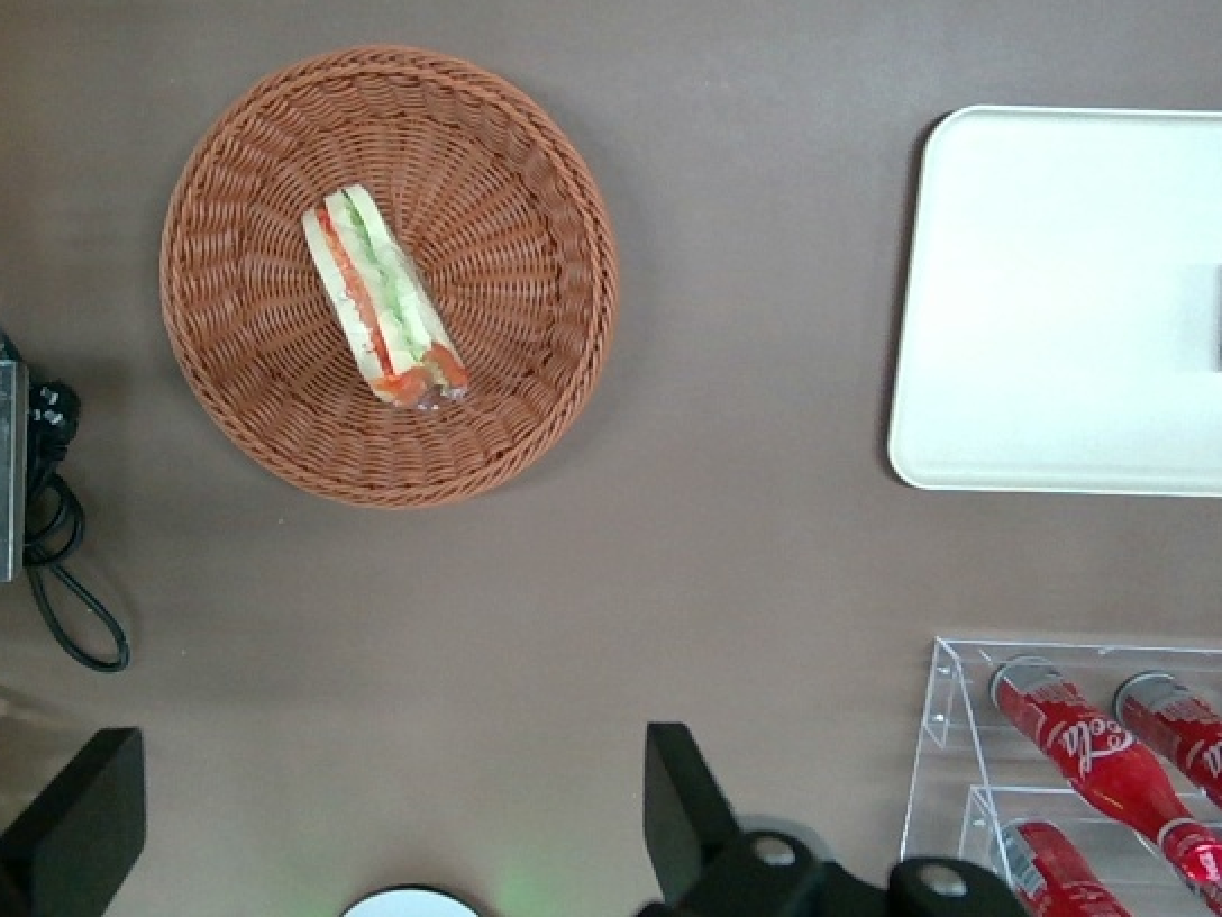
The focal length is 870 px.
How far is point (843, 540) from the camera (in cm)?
64.7
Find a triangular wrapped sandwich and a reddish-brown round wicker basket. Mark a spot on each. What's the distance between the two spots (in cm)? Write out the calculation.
Triangular wrapped sandwich: at (382, 293), depth ≈ 51.1 cm
Reddish-brown round wicker basket: at (535, 389), depth ≈ 59.3 cm
Difference in the image plane ≈ 10.7 cm
Depth difference = 59.3 - 51.1 = 8.2 cm
Total distance = √(difference in the image plane² + depth difference²) = √(10.7² + 8.2²) = 13.5 cm
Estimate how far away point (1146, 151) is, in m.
0.579
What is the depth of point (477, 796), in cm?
70.2
